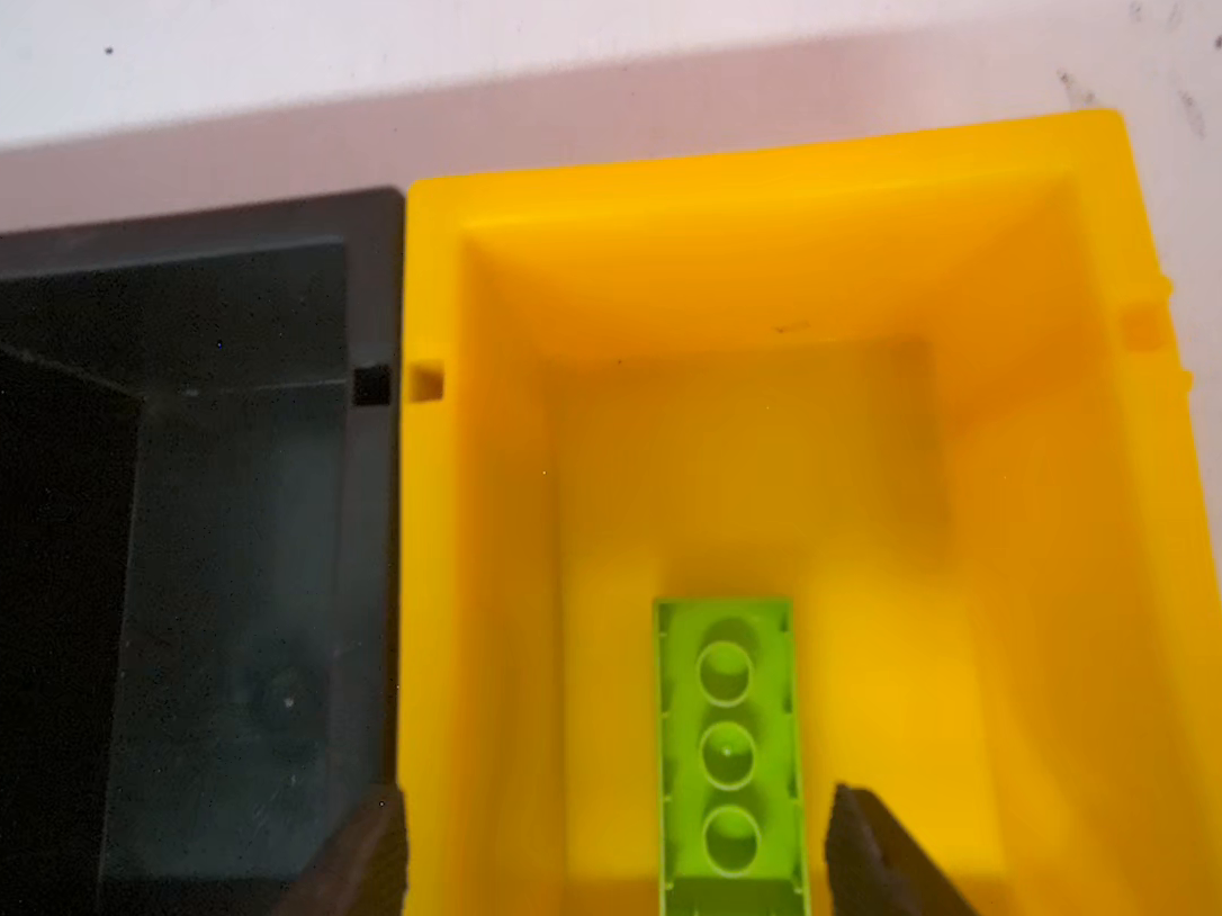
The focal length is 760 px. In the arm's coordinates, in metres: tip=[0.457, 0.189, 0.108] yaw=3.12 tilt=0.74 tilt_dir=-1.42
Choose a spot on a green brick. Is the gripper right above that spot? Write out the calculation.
Green brick: at (728, 674)
Spot straight below the gripper: (656, 734)
Gap right in the picture: about 0.017 m
Gap up in the picture: about 0.011 m
Picture right, in the arm's axes = (cos(yaw), sin(yaw)) = (cos(3.12), sin(3.12)) = (-1.000, 0.022)
Picture up, in the arm's axes = (-sin(yaw), cos(yaw)) = (-0.022, -1.000)
Move = gap right * picture right + gap up * picture up = 0.017 * (-1.000, 0.022) + 0.011 * (-0.022, -1.000) = (-0.017, -0.011) m
Target = tip + move = (0.457, 0.189) + (-0.017, -0.011) = (0.440, 0.178) m
Distance to move = sqrt((-0.017)^2 + (-0.011)^2) = 0.02025 m
Lined up (within 0.02 m)? 0.02025 >= 0.02, so no
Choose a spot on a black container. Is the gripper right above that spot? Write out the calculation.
Black container: at (68, 726)
Spot straight below the gripper: (656, 734)
Gap right in the picture: about -0.144 m
Gap up in the picture: about 0.001 m
Picture right, in the arm's axes = (cos(yaw), sin(yaw)) = (cos(3.12), sin(3.12)) = (-1.000, 0.022)
Picture up, in the arm's axes = (-sin(yaw), cos(yaw)) = (-0.022, -1.000)
Move = gap right * picture right + gap up * picture up = -0.144 * (-1.000, 0.022) + 0.001 * (-0.022, -1.000) = (0.144, -0.004) m
Target = tip + move = (0.457, 0.189) + (0.144, -0.004) = (0.601, 0.185) m
Distance to move = sqrt(0.144^2 + (-0.004)^2) = 0.144 m
Lined up (within 0.02 m)? 0.144 >= 0.02, so no
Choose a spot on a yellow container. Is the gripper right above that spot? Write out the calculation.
Yellow container: at (810, 374)
Spot straight below the gripper: (656, 734)
Gap right in the picture: about 0.040 m
Gap up in the picture: about 0.079 m
Picture right, in the arm's axes = (cos(yaw), sin(yaw)) = (cos(3.12), sin(3.12)) = (-1.000, 0.022)
Picture up, in the arm's axes = (-sin(yaw), cos(yaw)) = (-0.022, -1.000)
Move = gap right * picture right + gap up * picture up = 0.040 * (-1.000, 0.022) + 0.079 * (-0.022, -1.000) = (-0.042, -0.078) m
Target = tip + move = (0.457, 0.189) + (-0.042, -0.078) = (0.415, 0.111) m
Distance to move = sqrt((-0.042)^2 + (-0.078)^2) = 0.089 m
Lined up (within 0.02 m)? 0.089 >= 0.02, so no
